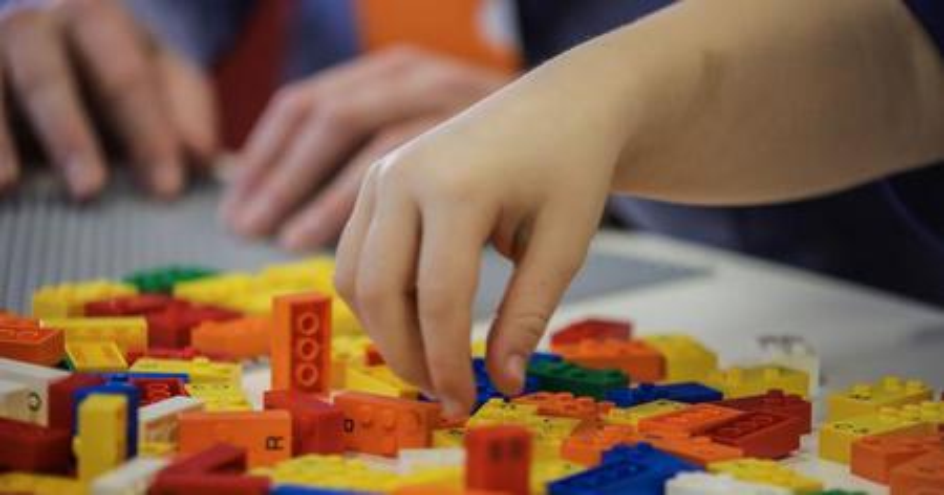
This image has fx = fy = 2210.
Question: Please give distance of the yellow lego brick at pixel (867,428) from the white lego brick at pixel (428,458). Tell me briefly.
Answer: Looks like 12.4 centimetres.

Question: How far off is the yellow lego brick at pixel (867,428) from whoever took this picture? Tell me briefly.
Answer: It's roughly 60.8 centimetres from the lens.

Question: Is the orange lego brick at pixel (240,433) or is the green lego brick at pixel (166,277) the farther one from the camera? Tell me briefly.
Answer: Looks like the green lego brick.

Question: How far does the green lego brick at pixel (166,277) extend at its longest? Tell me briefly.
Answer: I make the green lego brick at pixel (166,277) about 3.1 centimetres.

